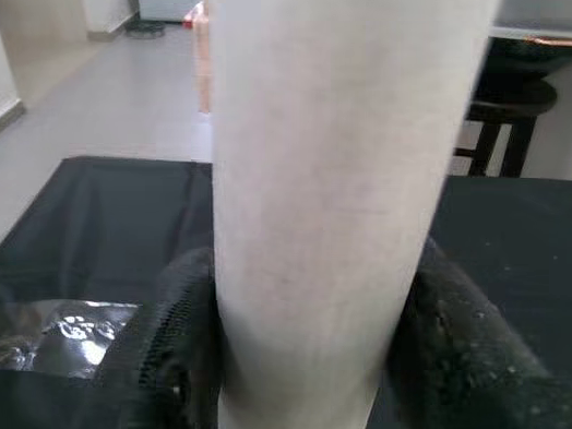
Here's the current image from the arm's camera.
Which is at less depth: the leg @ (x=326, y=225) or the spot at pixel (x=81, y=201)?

The leg @ (x=326, y=225) is closest.

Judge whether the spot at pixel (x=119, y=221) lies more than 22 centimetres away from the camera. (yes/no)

yes

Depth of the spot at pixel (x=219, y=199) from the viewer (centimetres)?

It's about 6.4 centimetres away.

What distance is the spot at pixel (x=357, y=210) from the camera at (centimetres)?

About 5.6 centimetres.

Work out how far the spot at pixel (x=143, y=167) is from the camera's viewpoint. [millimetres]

It's 493 millimetres away.

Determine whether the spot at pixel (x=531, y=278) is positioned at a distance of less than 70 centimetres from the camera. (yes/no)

yes

